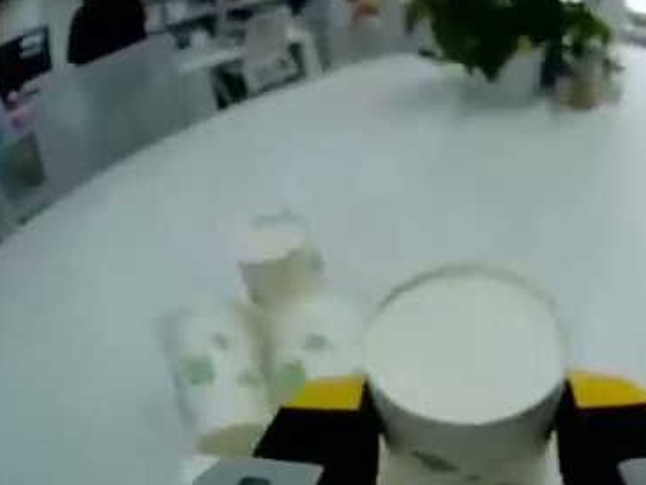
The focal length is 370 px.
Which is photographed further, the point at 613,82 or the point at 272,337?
the point at 613,82

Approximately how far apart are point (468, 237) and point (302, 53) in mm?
2824

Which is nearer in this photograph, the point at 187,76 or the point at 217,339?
the point at 217,339

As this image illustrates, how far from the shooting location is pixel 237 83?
252.1 cm

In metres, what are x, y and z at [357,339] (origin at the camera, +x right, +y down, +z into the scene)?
(0.017, 0.053, 0.201)

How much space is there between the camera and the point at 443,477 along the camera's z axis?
84 millimetres

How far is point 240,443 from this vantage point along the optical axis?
17.2 cm

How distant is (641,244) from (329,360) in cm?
29.9

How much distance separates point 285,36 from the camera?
2.58 m

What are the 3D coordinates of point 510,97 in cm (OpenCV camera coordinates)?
(34.0, -27.6, 60.5)

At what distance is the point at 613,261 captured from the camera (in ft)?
0.82

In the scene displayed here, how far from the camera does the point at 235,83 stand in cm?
252.9

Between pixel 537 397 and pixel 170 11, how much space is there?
5072mm

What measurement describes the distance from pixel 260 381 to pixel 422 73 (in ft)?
3.06

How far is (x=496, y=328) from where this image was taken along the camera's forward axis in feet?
0.28

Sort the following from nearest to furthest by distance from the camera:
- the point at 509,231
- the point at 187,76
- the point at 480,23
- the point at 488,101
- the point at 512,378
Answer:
the point at 512,378 < the point at 509,231 < the point at 480,23 < the point at 488,101 < the point at 187,76

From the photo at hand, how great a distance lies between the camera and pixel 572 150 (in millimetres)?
418

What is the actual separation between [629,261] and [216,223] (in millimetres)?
453

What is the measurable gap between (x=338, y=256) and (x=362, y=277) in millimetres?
42

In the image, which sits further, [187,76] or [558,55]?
[187,76]

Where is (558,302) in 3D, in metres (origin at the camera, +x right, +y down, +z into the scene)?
(0.174, 0.049, 0.241)

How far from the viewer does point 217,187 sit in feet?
1.79

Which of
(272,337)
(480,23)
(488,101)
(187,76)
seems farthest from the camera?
(187,76)
